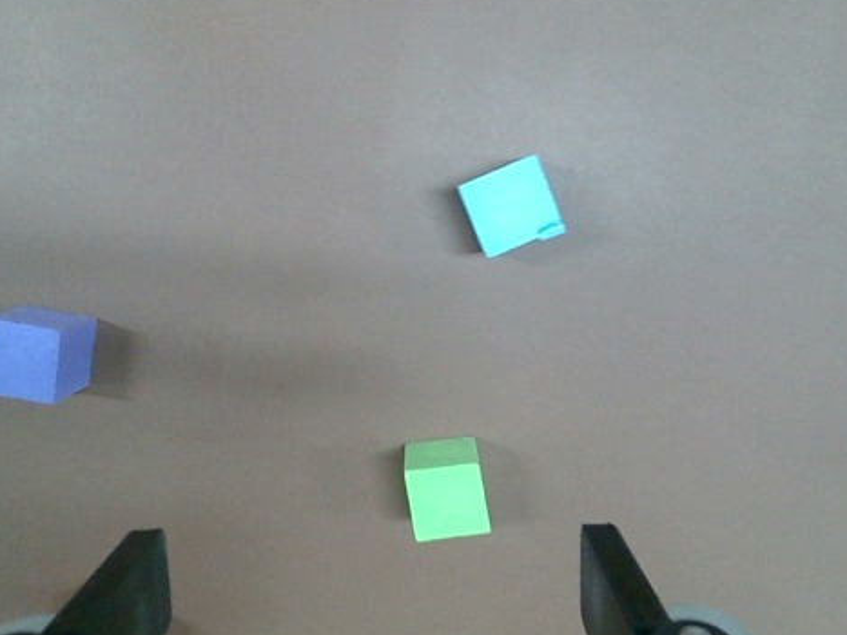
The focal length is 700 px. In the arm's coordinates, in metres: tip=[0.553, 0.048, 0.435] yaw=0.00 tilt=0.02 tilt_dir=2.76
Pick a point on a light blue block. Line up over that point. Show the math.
Light blue block: at (510, 204)
Going straight down, the gripper lands at: (416, 296)
Offset right in the picture ≈ 0.072 m
Offset up in the picture ≈ 0.077 m
Picture right, in the arm's axes = (cos(yaw), sin(yaw)) = (cos(0.00), sin(0.00)) = (1.000, 0.000)
Picture up, in the arm's axes = (-sin(yaw), cos(yaw)) = (0.000, 1.000)
Move = offset right * picture right + offset up * picture up = 0.072 * (1.000, 0.000) + 0.077 * (0.000, 1.000) = (0.072, 0.077) m
New position = tip + move = (0.553, 0.048) + (0.072, 0.077) = (0.625, 0.125) m
Distance to move = sqrt(0.072^2 + 0.077^2) = 0.105 m
Lined up before the move (within 0.02 m)? 0.105 >= 0.02, so no
